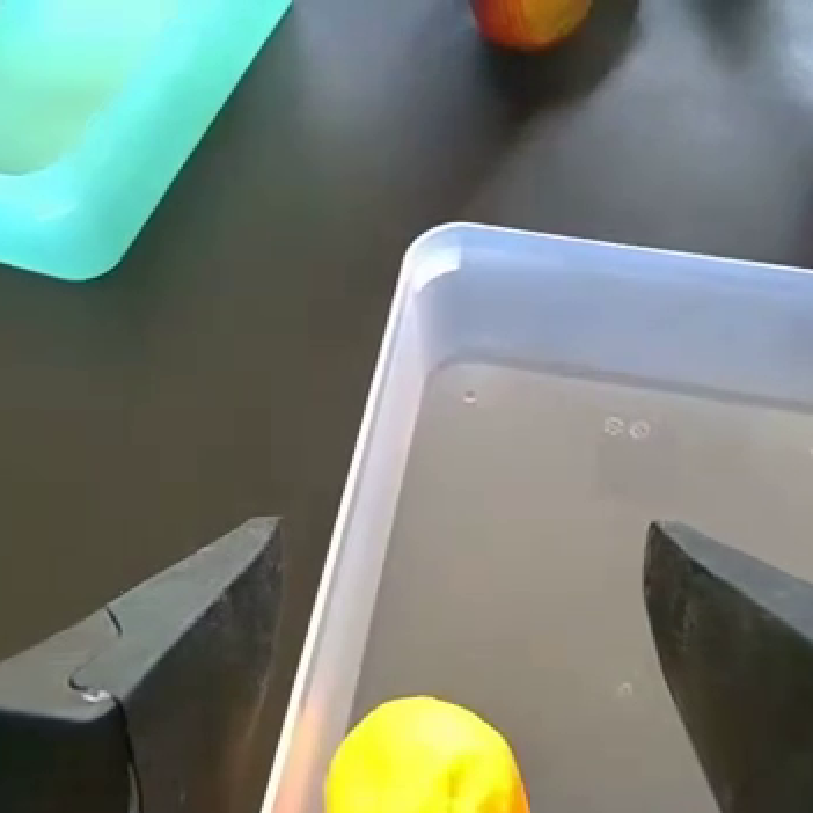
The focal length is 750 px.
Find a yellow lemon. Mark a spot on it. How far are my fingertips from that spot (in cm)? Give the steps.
Where the fingertips would meet: pixel (459, 556), depth ~ 11.0 cm
Yellow lemon: pixel (429, 767), depth ~ 18.4 cm
Ahead = object depth - fingertip depth = 18.4 - 11.0 = 7.4 cm
Right of the fingertips ~ 0.0 cm
Down from the fingertips ~ 6.5 cm
Distance = sqrt(ahead**2 + right**2 + down**2) = sqrt(7.4**2 + 0.0**2 + 6.5**2) = 9.8 cm
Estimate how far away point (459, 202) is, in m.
0.35
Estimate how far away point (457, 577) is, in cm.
25.9
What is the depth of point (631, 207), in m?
0.34
